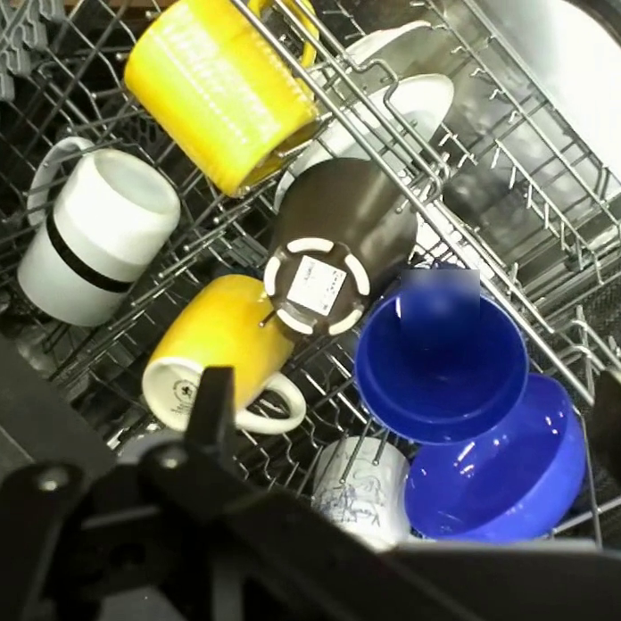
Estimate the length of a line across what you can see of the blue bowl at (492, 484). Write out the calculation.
True size ~ 12.4 cm
Edge pixels: (421, 533), (580, 426)
Size in pixels = sqrt((580 - 421)**2 + (533 - 426)**2) = 192 px
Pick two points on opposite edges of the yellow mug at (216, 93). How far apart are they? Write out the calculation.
True size ~ 7.9 cm
Edge pixels: (169, 136), (270, 46)
Size in pixels = sqrt((270 - 169)**2 + (136 - 46)**2) = 135 px
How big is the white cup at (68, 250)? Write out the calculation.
True size ~ 13.2 cm
Edge pixels: (32, 302), (135, 157)
Size in pixels = sqrt((135 - 32)**2 + (302 - 157)**2) = 178 px
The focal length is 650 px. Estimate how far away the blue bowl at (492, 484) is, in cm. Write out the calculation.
Depth = focal length * true size / size in pixels = 650 * 12.4 / 192 = 42.0 cm
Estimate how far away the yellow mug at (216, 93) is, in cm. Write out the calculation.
Depth = focal length * true size / size in pixels = 650 * 7.9 / 135 = 38.0 cm
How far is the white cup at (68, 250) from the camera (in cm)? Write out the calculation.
Depth = focal length * true size / size in pixels = 650 * 13.2 / 178 = 48.2 cm
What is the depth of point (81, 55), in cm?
51.4
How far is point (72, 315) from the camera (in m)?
0.487
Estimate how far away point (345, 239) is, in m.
0.366
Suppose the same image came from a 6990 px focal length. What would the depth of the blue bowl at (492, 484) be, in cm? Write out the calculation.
Depth = focal length * true size / size in pixels = 6990 * 12.4 / 192 = 451.4 cm
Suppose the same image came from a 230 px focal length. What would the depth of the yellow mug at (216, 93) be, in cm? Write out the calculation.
Depth = focal length * true size / size in pixels = 230 * 7.9 / 135 = 13.5 cm
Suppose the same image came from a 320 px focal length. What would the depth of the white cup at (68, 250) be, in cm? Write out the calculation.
Depth = focal length * true size / size in pixels = 320 * 13.2 / 178 = 23.7 cm
